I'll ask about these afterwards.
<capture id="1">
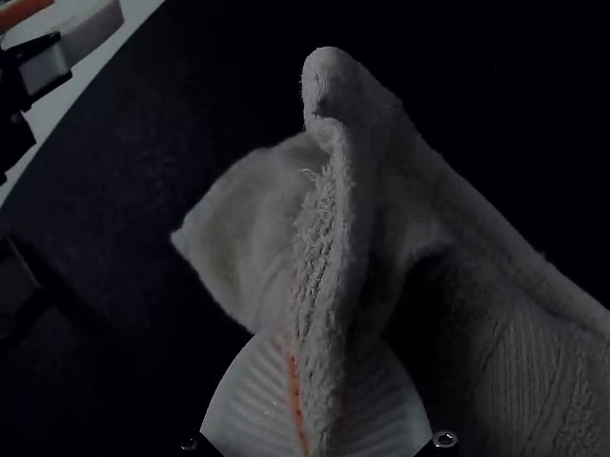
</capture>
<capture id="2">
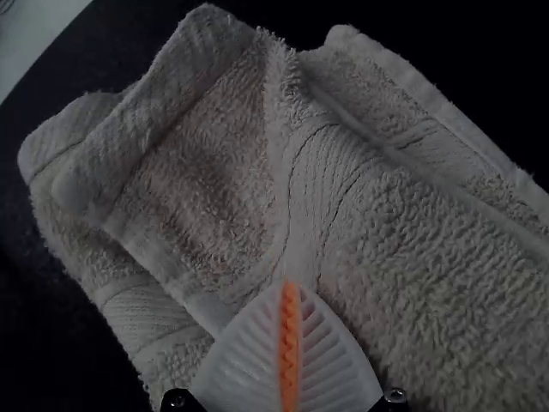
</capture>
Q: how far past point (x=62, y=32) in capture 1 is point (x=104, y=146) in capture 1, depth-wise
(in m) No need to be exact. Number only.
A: 0.21
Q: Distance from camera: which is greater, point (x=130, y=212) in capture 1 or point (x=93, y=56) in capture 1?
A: point (x=93, y=56) in capture 1
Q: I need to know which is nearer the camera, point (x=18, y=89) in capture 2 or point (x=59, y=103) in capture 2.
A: point (x=59, y=103) in capture 2
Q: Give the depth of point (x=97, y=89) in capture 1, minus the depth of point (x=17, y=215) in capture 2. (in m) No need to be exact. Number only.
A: 0.17
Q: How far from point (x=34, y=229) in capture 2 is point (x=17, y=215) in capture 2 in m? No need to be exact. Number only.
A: 0.03
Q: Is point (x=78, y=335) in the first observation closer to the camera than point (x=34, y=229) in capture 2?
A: Nope.
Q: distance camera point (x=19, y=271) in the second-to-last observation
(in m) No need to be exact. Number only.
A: 0.37
